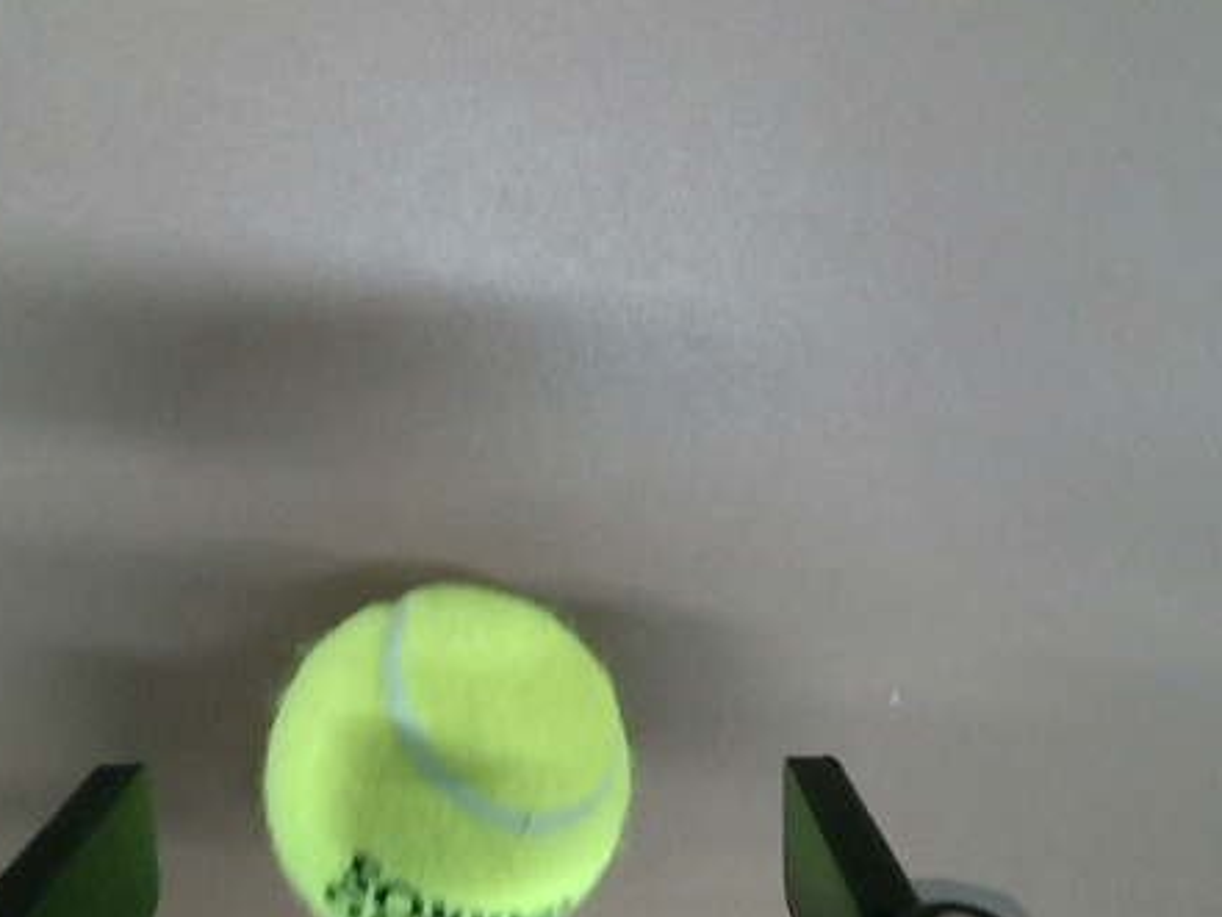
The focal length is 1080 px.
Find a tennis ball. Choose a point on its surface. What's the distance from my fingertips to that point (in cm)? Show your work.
Where the fingertips would meet: pixel (470, 785), depth ≈ 16.4 cm
Tennis ball: pixel (444, 763), depth ≈ 17.8 cm
Ahead = object depth − fingertip depth = 17.8 − 16.4 = 1.4 cm
Right of the fingertips ≈ -0.5 cm
Down from the fingertips ≈ 0.2 cm
Total distance = √(ahead² + right² + down²) = √(1.4² + (-0.5)² + 0.2²) = 1.5 cm
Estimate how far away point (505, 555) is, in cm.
23.2
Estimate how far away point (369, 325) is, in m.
0.225
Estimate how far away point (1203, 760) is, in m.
0.253
